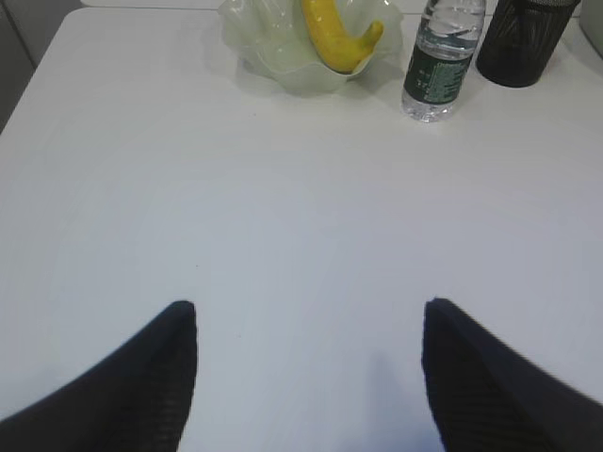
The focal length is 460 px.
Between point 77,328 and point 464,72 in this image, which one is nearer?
point 77,328

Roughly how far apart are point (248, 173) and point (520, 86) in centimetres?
35.5

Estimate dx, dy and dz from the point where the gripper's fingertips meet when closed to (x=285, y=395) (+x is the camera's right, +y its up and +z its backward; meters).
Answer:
(-0.014, -0.099, -0.208)

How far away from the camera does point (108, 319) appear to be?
0.358m

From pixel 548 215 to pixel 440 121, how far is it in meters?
0.152

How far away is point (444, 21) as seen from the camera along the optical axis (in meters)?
0.436

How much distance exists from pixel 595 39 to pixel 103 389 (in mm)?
735

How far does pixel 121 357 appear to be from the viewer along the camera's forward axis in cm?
9.0

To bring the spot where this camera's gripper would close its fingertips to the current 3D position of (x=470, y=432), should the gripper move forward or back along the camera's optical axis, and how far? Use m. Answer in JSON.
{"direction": "back", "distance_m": 0.029}

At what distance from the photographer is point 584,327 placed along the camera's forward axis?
0.372 meters

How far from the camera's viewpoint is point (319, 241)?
411 millimetres

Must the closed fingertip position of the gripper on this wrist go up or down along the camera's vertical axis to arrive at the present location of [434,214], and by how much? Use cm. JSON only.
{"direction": "up", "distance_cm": 2.8}

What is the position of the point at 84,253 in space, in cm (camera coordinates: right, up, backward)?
(-18.3, -3.6, -39.3)

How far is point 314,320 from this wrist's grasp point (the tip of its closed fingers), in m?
0.250

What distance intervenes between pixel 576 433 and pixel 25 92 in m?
0.594

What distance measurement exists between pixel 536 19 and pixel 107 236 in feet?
1.598

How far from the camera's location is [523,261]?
1.340 feet

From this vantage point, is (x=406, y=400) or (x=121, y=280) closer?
(x=406, y=400)

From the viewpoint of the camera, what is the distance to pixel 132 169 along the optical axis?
0.455 meters

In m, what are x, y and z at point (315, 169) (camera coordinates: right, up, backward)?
(0.013, 0.042, -0.467)

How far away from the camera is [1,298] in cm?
36.5

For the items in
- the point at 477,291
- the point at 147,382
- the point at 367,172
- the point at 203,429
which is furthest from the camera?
the point at 367,172

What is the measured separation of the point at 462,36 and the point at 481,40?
0.686 ft

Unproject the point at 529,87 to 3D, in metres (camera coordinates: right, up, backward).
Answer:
(0.277, 0.150, -0.568)

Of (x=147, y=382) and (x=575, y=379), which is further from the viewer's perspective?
(x=575, y=379)

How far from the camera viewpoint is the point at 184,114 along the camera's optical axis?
0.509 m

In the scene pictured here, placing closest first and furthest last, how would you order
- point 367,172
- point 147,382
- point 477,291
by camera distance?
point 147,382 < point 477,291 < point 367,172
